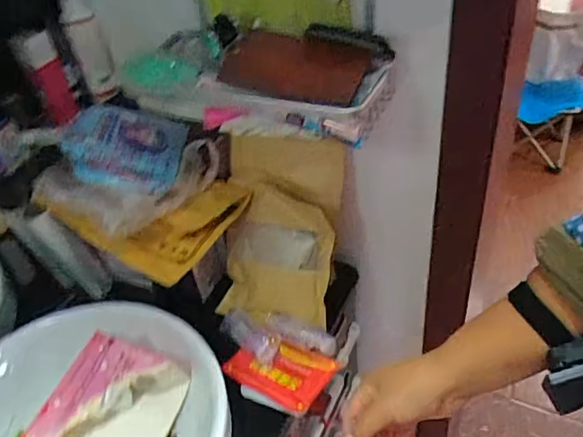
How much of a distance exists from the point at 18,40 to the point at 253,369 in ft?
1.890

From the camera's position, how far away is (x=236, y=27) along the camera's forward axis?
0.669m

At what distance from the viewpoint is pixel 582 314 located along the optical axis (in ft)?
1.386

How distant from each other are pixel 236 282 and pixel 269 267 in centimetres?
5.8

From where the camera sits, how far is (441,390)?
47.1cm

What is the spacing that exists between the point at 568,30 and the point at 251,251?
2.087 meters

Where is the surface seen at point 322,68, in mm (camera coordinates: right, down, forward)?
(37, -179, 639)

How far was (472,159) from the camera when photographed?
78.2 centimetres

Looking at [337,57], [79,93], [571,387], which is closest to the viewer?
[571,387]

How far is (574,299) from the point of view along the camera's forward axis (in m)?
0.420

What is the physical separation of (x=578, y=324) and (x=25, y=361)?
0.702 m

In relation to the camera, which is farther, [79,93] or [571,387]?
[79,93]

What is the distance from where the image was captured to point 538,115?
2243 millimetres

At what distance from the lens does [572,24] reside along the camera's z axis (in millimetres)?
2277

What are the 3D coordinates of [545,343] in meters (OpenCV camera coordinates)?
(0.210, 0.104, 0.446)

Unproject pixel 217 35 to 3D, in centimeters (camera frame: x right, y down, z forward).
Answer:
(-9.2, -22.8, 66.8)

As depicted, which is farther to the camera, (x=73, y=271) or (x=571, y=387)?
(x=73, y=271)

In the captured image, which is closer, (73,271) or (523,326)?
(523,326)

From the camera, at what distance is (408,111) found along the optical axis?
77.9 cm

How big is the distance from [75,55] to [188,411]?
22.28 inches

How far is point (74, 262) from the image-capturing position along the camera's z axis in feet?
2.874

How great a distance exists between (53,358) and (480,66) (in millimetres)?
705

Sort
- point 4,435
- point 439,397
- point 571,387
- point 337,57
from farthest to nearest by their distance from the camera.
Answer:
point 4,435 > point 337,57 > point 439,397 > point 571,387
